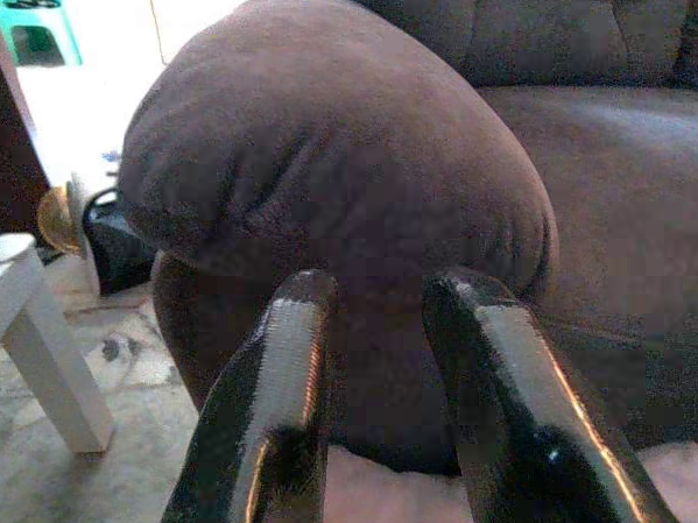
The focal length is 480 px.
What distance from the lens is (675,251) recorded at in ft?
1.20

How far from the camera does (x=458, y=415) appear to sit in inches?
3.26

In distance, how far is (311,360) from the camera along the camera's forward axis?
6.5 cm

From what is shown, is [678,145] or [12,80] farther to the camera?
[12,80]

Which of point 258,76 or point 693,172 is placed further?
point 693,172

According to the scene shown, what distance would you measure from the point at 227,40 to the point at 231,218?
0.12 m

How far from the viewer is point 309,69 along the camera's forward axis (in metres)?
0.24

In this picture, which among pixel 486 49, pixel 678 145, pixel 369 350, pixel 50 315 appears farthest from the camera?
pixel 486 49

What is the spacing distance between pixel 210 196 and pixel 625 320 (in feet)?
0.98

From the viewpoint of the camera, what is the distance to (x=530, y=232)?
0.25 m

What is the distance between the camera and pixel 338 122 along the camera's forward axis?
22.1 cm

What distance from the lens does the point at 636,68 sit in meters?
0.75

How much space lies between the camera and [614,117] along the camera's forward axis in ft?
1.78

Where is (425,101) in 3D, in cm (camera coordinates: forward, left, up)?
(24.8, -4.1, 8.4)

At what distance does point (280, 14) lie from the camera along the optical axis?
32.3cm

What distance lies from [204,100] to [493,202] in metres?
0.15

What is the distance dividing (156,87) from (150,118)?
0.087 ft

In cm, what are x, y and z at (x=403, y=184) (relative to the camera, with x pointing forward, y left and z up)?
(22.6, -2.6, 3.7)

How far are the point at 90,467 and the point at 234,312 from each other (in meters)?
0.54

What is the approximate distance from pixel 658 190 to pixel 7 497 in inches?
33.38

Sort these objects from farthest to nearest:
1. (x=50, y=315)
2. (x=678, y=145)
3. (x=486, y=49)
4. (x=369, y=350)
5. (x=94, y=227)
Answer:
(x=94, y=227) > (x=486, y=49) > (x=50, y=315) > (x=678, y=145) > (x=369, y=350)

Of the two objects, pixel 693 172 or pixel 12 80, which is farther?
pixel 12 80

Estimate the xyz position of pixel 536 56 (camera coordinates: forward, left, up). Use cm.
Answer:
(69.5, -27.9, 30.4)
